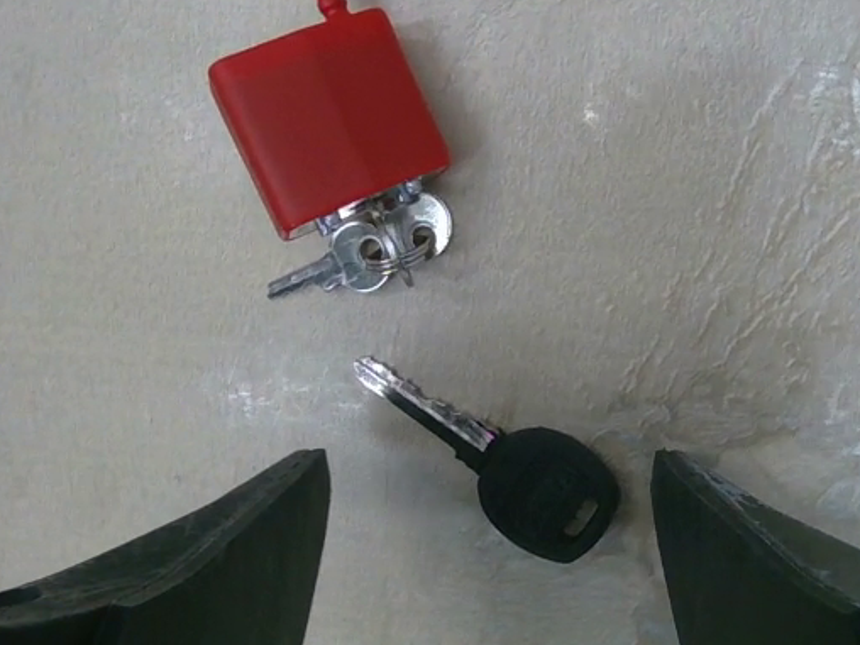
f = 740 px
Reading the picture as a north-up map, is the red lock block near (334,129) further north than the key near (547,488)?
A) no
B) yes
B
Sweeping the red lock block near (334,129) farther from the key near (547,488): fingers go on which side of the red lock block near (334,129), right or left, in the camera view?
A) right
B) left
A
An arrow drawn on the photo from the red lock block near (334,129) to the key near (547,488) points which way horizontally, left or right?
A) right
B) left
A
